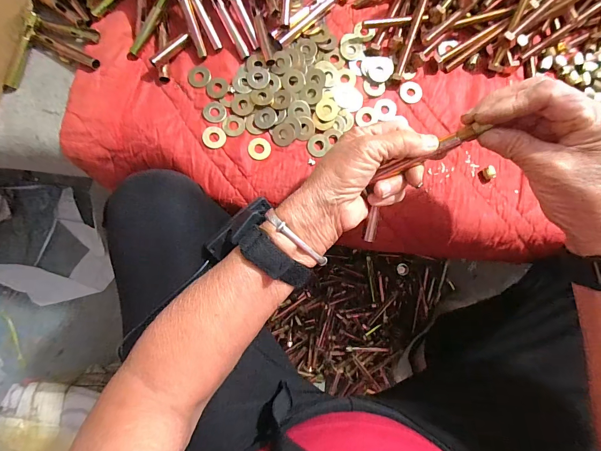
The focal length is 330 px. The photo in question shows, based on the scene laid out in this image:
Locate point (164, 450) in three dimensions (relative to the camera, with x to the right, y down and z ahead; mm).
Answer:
(-89, 147, 215)

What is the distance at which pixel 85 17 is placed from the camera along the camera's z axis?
38.2 centimetres

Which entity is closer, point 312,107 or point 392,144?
point 392,144

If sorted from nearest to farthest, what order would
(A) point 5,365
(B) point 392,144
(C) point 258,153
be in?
(B) point 392,144 → (C) point 258,153 → (A) point 5,365

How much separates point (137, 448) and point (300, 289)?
0.499 meters

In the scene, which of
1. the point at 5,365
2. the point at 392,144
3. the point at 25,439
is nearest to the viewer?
the point at 392,144

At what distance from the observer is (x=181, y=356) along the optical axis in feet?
0.811

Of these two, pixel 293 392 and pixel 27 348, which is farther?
pixel 27 348

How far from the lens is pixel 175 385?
0.244m

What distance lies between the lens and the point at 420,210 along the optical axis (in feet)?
1.170

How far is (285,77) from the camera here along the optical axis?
14.31 inches

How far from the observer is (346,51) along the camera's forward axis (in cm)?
36.9

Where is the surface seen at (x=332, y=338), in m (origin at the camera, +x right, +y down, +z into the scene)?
(0.065, 0.231, 0.673)

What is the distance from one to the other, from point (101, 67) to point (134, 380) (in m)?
0.336

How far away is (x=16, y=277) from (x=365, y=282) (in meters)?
0.776

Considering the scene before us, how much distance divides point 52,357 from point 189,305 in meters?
0.718

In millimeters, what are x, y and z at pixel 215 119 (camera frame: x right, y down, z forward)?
(-93, -116, 361)

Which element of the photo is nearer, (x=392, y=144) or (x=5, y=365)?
(x=392, y=144)

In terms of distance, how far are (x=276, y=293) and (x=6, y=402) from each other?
0.596m

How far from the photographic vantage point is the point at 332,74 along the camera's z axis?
364mm

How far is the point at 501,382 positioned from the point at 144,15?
22.51 inches

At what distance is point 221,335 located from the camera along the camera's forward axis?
255 millimetres

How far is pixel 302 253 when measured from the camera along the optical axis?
275 millimetres
